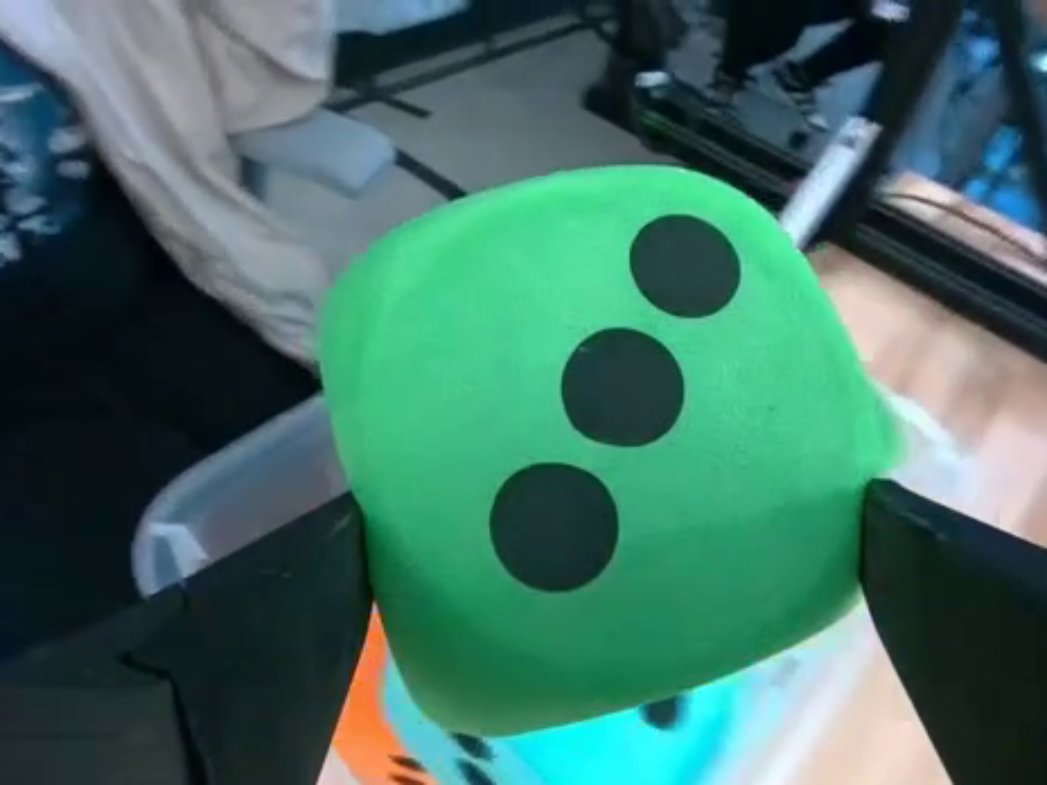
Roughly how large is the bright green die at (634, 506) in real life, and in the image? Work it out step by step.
Physical size ≈ 7.5 cm
Edges: (552, 177), (680, 691)
Size in the image = √((680 - 552)² + (691 - 177)²) = 530 px
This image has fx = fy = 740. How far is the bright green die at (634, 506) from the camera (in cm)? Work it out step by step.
Depth = focal length · physical size / size in the image = 740 · 7.5 / 530 = 10.5 cm
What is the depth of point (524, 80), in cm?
256.2
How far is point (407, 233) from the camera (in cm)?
10.7
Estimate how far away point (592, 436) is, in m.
0.101
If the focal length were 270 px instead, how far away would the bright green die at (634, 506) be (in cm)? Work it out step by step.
Depth = focal length · physical size / size in the image = 270 · 7.5 / 530 = 3.8 cm
